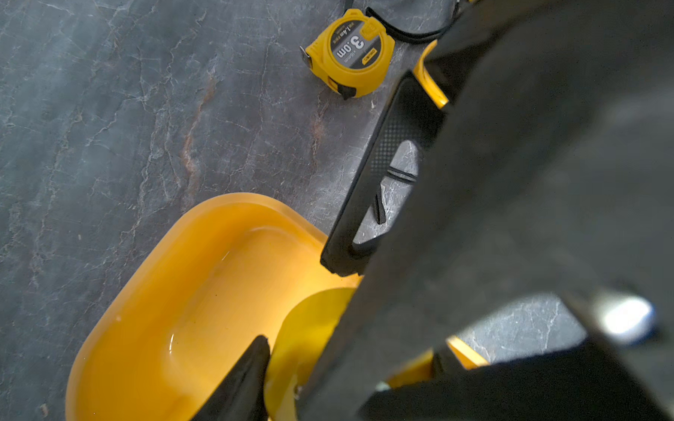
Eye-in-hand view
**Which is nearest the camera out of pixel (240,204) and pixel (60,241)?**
pixel (240,204)

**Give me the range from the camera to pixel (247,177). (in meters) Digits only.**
0.217

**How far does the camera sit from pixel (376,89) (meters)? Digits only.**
0.231

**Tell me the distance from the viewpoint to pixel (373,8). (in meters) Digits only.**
0.238

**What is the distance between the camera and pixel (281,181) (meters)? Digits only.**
0.218

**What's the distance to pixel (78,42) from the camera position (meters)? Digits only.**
0.220

